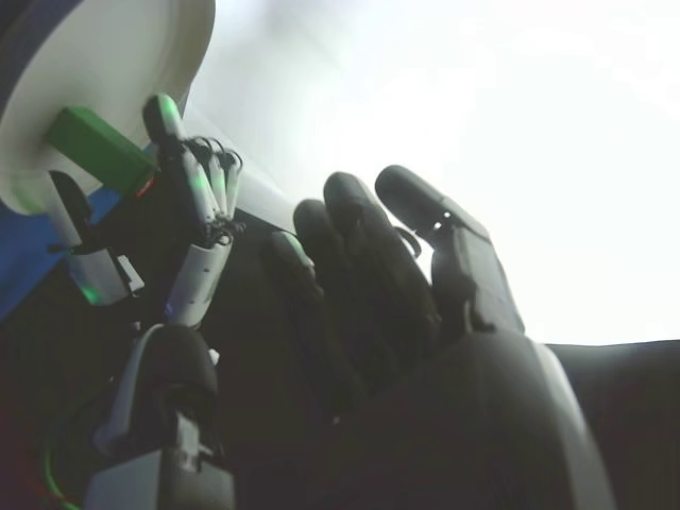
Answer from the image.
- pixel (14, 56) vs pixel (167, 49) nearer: pixel (14, 56)
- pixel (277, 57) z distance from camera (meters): 0.388
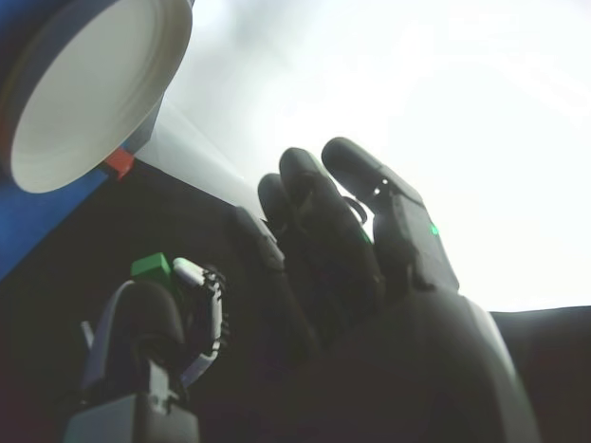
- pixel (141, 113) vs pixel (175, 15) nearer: pixel (175, 15)
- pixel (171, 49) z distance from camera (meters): 0.330
